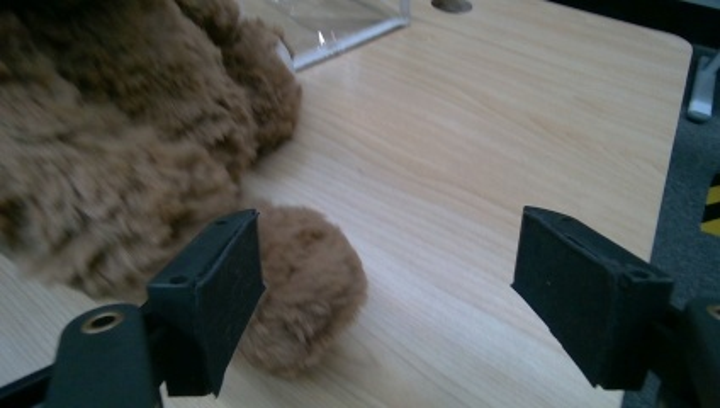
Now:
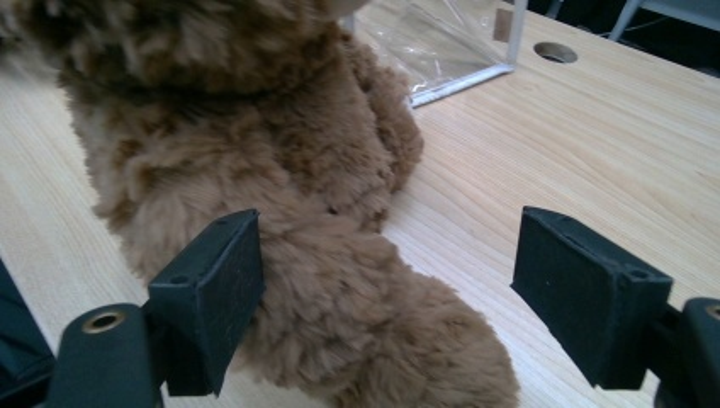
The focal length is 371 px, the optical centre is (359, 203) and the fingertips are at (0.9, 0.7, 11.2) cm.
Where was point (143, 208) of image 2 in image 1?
out of view
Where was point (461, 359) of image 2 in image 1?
[304, 264]
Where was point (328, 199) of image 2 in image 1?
[148, 122]
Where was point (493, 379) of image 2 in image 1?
[337, 278]
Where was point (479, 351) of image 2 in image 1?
[326, 255]
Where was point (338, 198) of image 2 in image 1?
[161, 120]
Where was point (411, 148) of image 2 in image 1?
[286, 94]
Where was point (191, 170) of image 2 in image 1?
out of view
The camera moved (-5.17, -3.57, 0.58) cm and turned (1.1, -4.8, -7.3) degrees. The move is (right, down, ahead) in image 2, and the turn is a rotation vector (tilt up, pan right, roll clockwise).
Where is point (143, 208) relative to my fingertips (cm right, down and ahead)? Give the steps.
Match in image 1: out of view, so can't triangulate
Depth by eye ~ 12.9 cm
Right of the camera = (x - centre x) * depth / focal length = (143 - 359) * 12.9 / 371 = -7.5 cm
Down from the camera = (y - centre y) * depth / focal length = (208 - 203) * 12.9 / 371 = 0.2 cm
From the fingertips = (right, down, depth) - fingertips = (-7.5, 0.2, 12.9) - (0.9, 0.7, 11.2) = (-8.4, -0.5, 1.7) cm
Between the fingers? no
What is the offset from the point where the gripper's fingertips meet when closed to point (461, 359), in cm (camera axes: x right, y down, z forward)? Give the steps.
Match in image 1: (304, 264)
Lens distortion: small
With the camera's turn undone = (304, 264) rotated by (-1.1, 4.8, 7.3) degrees = (328, 265)
Shift in x = 328 - 461 = -133 px
Pixels from centre = 328 - 359 = -31 px
Depth = (focal length * move right - pixels from centre * move ahead) / shift = (371 * (-5.17) - (-31) * 0.58) / (-133) = (-1918.07 - (-17.98)) / (-133) = -1900.09 / (-133) = 14.3 cm
Right of the camera = (x - centre x) * depth / focal length = (461 - 359) * 14.3 / 371 = 3.9 cm
Down from the camera = (y - centre y) * depth / focal length = (359 - 203) * 14.3 / 371 = 6.0 cm
From the fingertips = (right, down, depth) - fingertips = (3.9, 6.0, 14.3) - (0.9, 0.7, 11.2) = (3.0, 5.3, 3.1) cm
Between the fingers? no
